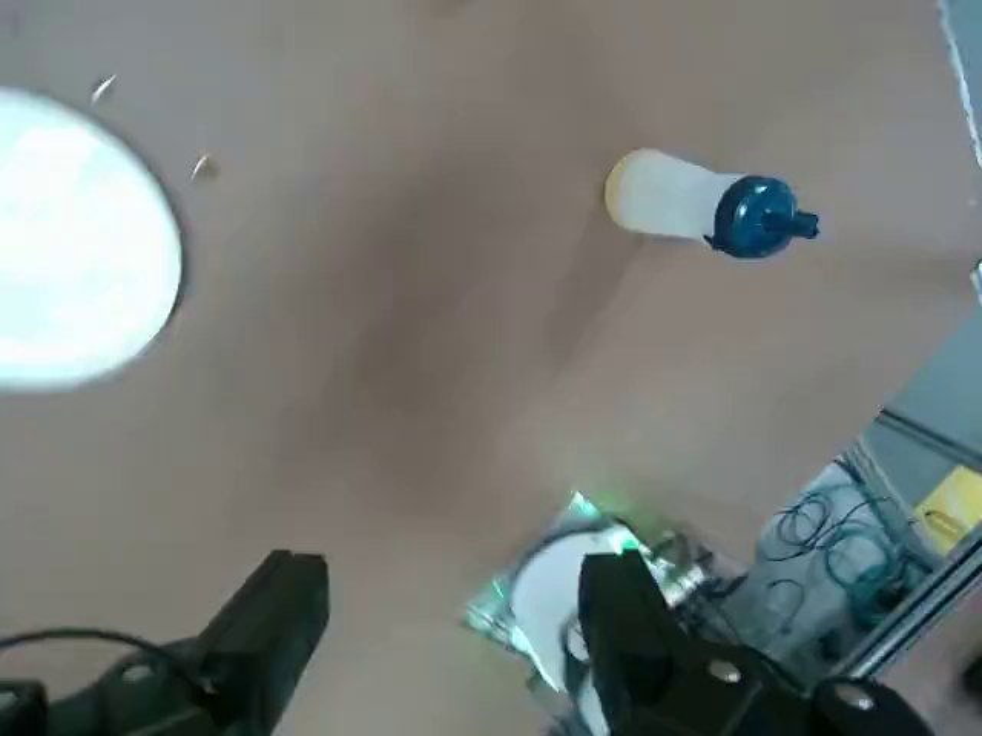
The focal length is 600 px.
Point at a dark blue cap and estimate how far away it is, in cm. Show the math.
Position in the image: (758, 215)
Edges: (718, 204), (812, 238)
Size in the image = √((812 - 718)² + (238 - 204)²) = 100 px
Actual size ≈ 6.2 cm
Distance = focal length · actual size / size in the image = 600 · 6.2 / 100 = 37.2 cm
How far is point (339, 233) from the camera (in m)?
0.454
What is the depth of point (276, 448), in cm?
50.5
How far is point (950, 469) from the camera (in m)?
2.299
